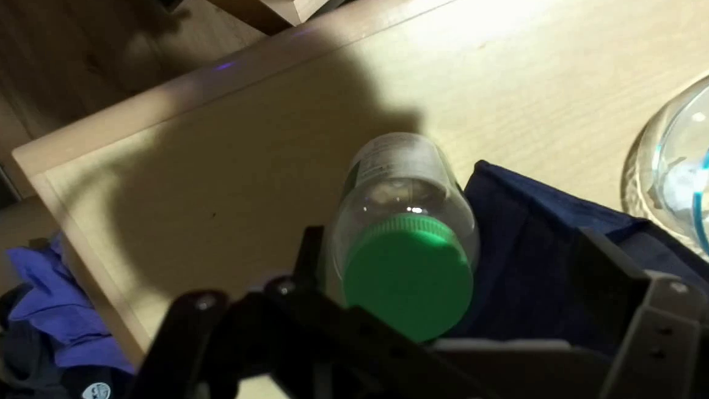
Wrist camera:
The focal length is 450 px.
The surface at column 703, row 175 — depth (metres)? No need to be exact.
0.33 meters

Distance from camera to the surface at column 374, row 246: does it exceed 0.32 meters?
no

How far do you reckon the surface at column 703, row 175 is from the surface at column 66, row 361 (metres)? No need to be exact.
0.73 meters

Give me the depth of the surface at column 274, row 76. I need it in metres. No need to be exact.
0.33 meters

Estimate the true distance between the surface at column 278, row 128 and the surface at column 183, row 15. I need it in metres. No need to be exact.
0.91 meters

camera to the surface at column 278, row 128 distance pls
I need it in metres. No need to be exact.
0.34 meters

